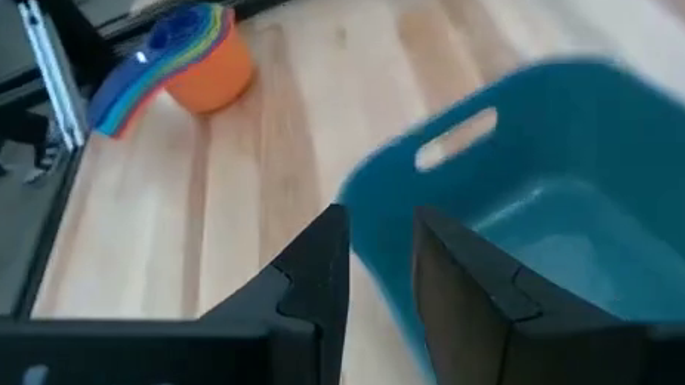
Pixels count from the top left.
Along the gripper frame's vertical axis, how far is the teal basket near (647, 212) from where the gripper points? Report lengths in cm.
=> Go 6 cm down.
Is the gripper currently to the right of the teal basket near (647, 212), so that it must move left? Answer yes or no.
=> No.
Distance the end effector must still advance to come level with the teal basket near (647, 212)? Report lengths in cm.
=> Something like 11 cm.
